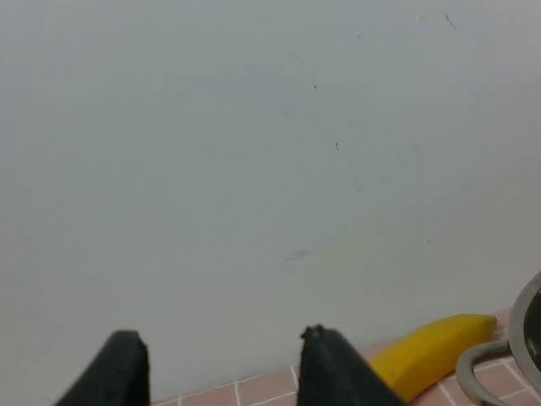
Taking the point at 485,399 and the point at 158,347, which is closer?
the point at 485,399

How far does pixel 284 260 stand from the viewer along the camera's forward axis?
23.01 inches

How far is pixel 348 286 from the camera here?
59.5cm

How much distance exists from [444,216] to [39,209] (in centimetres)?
30.8

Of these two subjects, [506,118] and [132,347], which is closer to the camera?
[132,347]

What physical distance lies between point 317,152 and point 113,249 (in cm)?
17.3

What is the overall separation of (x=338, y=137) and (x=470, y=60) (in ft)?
0.349

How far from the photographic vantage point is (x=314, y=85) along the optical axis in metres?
0.543

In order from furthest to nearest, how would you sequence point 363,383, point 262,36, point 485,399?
1. point 262,36
2. point 485,399
3. point 363,383

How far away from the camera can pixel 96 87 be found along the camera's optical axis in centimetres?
53.0

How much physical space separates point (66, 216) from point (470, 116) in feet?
1.014

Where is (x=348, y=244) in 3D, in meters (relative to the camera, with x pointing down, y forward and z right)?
(0.032, 0.584, 0.060)

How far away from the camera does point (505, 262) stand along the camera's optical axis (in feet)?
1.962

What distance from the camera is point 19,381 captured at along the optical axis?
23.69 inches

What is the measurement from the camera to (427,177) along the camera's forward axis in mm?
572

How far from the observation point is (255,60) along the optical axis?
0.534m

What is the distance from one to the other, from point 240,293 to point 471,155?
0.667ft

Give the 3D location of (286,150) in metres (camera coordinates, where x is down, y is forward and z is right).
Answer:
(-0.039, 0.557, 0.012)

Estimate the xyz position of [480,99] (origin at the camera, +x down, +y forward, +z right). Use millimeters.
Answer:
(-75, 556, 151)

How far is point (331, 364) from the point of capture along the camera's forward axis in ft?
0.335

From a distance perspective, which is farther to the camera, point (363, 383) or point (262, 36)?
point (262, 36)

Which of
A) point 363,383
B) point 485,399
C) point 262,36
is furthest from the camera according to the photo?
point 262,36

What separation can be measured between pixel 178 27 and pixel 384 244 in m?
0.227
